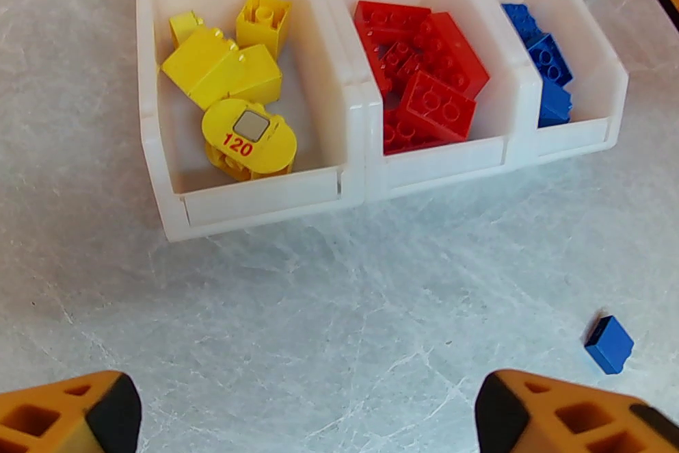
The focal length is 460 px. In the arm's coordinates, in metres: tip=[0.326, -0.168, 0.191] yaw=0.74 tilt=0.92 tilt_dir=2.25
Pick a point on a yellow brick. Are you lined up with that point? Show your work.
Yellow brick: pixel (206, 64)
Going straight down, the gripper lands at: (249, 371)
Error right in the image: about -0.031 m
Error up in the image: about 0.174 m
Image right, in the arm's axes = (cos(yaw), sin(yaw)) = (cos(0.74), sin(0.74)) = (0.738, 0.674)
Image up, in the arm's axes = (-sin(yaw), cos(yaw)) = (-0.674, 0.738)
Move = error right * image right + error up * image up = -0.031 * (0.738, 0.674) + 0.174 * (-0.674, 0.738) = (-0.140, 0.108) m
Target = tip + move = (0.326, -0.168) + (-0.140, 0.108) = (0.186, -0.060) m
Distance to move = sqrt((-0.140)^2 + 0.108^2) = 0.177 m
Lined up (within 0.02 m)? 0.177 >= 0.02, so no
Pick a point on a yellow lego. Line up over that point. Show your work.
Yellow lego: pixel (248, 142)
Going straight down, the gripper lands at: (249, 371)
Error right in the image: about -0.003 m
Error up in the image: about 0.136 m
Image right, in the arm's axes = (cos(yaw), sin(yaw)) = (cos(0.74), sin(0.74)) = (0.738, 0.674)
Image up, in the arm's axes = (-sin(yaw), cos(yaw)) = (-0.674, 0.738)
Move = error right * image right + error up * image up = -0.003 * (0.738, 0.674) + 0.136 * (-0.674, 0.738) = (-0.094, 0.098) m
Target = tip + move = (0.326, -0.168) + (-0.094, 0.098) = (0.232, -0.070) m
Distance to move = sqrt((-0.094)^2 + 0.098^2) = 0.136 m
Lined up to begin with (within 0.02 m)? 0.136 >= 0.02, so no
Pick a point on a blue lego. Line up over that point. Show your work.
Blue lego: pixel (610, 346)
Going straight down, the gripper lands at: (249, 371)
Error right in the image: about 0.266 m
Error up in the image: about -0.016 m, after correcting for the viewing angle (in raw pixels, the point is above the landing spot)
Image right, in the arm's axes = (cos(yaw), sin(yaw)) = (cos(0.74), sin(0.74)) = (0.738, 0.674)
Image up, in the arm's axes = (-sin(yaw), cos(yaw)) = (-0.674, 0.738)
Move = error right * image right + error up * image up = 0.266 * (0.738, 0.674) + (-0.016) * (-0.674, 0.738) = (0.207, 0.167) m
Target = tip + move = (0.326, -0.168) + (0.207, 0.167) = (0.533, -0.001) m
Distance to move = sqrt(0.207^2 + 0.167^2) = 0.266 m
Lined up to begin with (within 0.02 m)? 0.266 >= 0.02, so no
